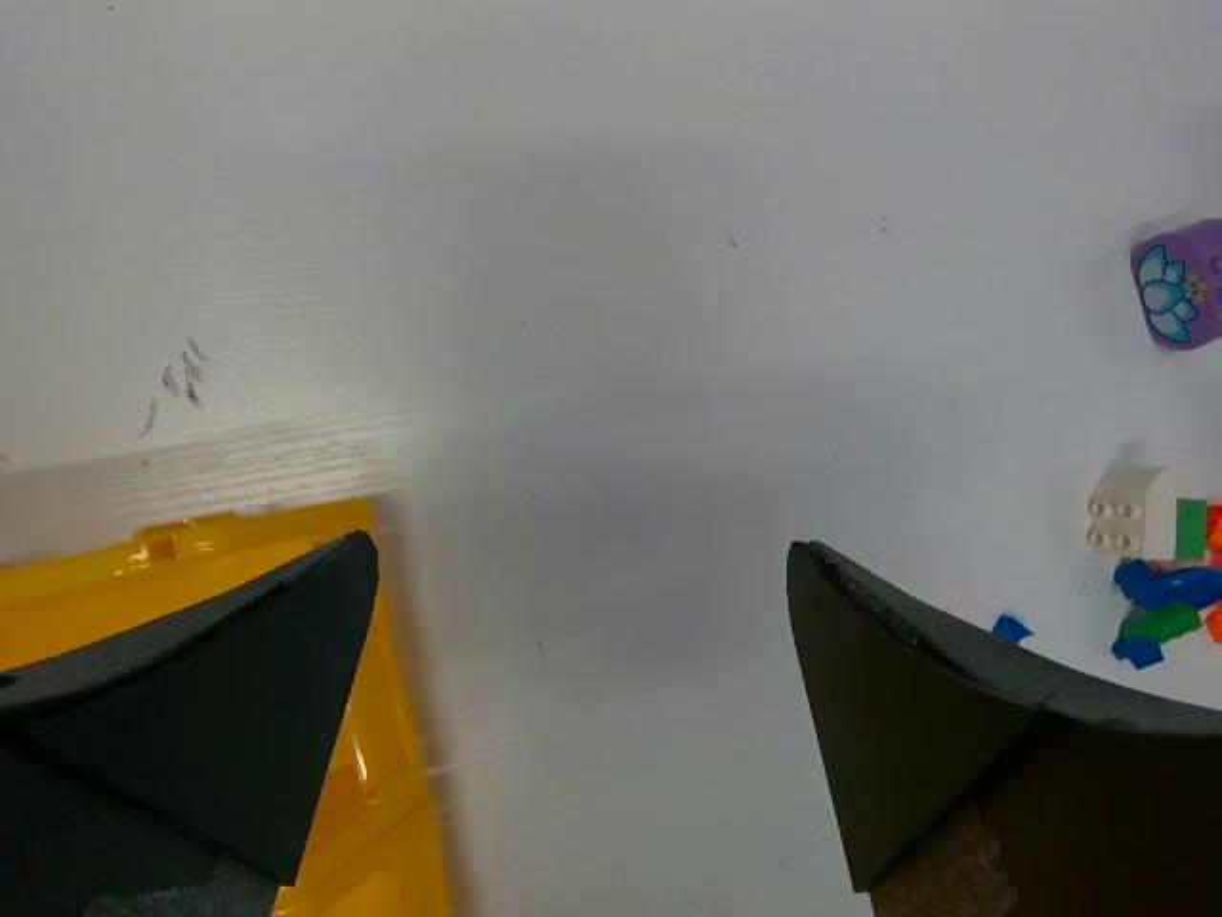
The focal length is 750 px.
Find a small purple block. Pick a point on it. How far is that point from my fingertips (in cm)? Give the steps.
Where the fingertips would meet: pixel (578, 552), depth ≈ 14.9 cm
Small purple block: pixel (1177, 266), depth ≈ 38.7 cm
Forward = object depth − fingertip depth = 38.7 − 14.9 = 23.8 cm
Right of the fingertips ≈ 30.4 cm
Down from the fingertips ≈ -12.1 cm
Straight-line distance = √(forward² + right² + down²) = √(23.8² + 30.4² + (-12.1)²) = 40.5 cm
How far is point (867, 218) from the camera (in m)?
0.369
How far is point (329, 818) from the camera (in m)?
0.261
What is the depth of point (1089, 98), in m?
0.401
